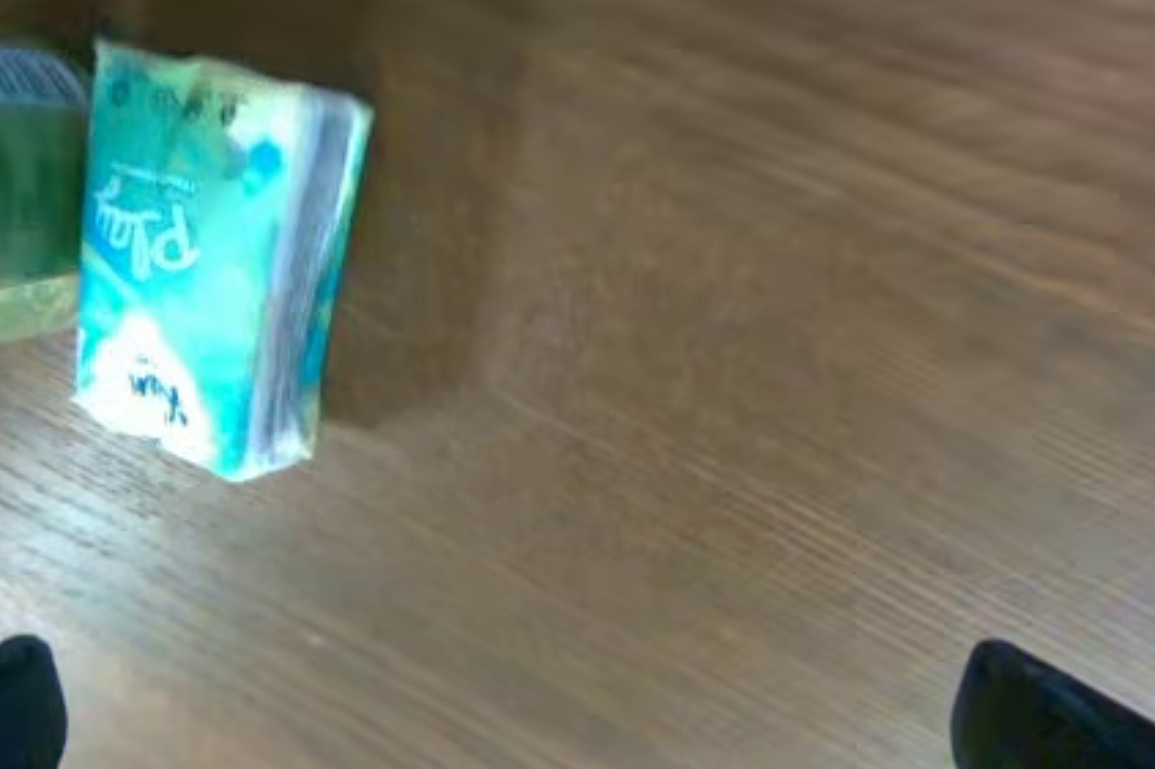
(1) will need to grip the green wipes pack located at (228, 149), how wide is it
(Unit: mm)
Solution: That'd be about 48 mm.
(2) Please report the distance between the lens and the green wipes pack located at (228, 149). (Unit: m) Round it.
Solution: The depth is 0.16 m.
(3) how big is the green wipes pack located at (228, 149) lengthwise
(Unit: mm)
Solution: Approximately 72 mm.
